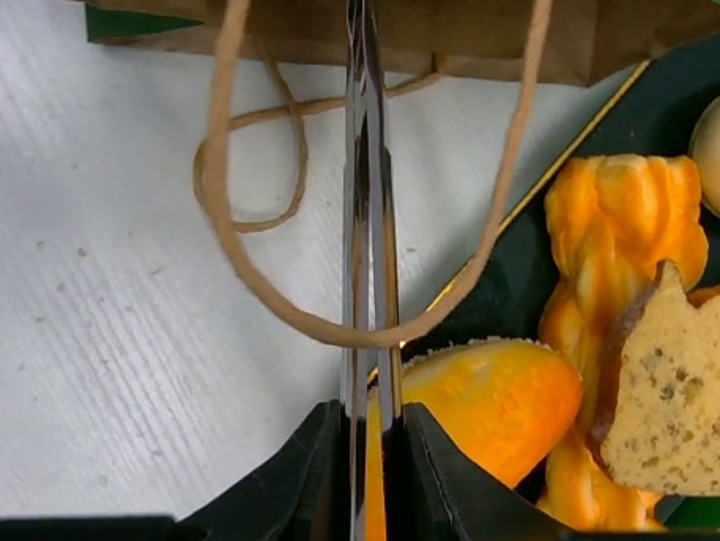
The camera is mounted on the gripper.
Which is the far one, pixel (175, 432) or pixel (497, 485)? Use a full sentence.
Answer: Given pixel (175, 432) and pixel (497, 485), the farther one from the lens is pixel (175, 432).
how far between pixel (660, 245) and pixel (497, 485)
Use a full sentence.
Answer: Pixel (660, 245) and pixel (497, 485) sit about 0.202 metres from each other.
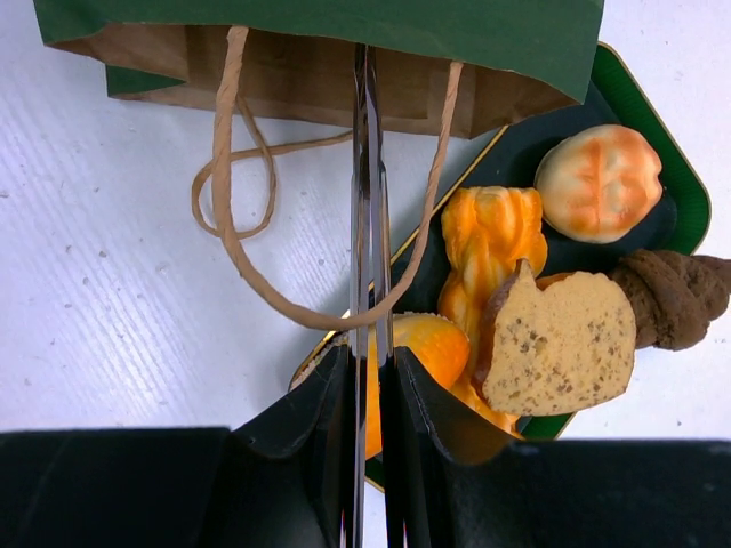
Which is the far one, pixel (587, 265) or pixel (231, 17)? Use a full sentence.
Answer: Given pixel (587, 265) and pixel (231, 17), the farther one from the lens is pixel (587, 265).
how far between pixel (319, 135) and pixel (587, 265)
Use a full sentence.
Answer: Pixel (319, 135) and pixel (587, 265) sit about 0.214 metres from each other.
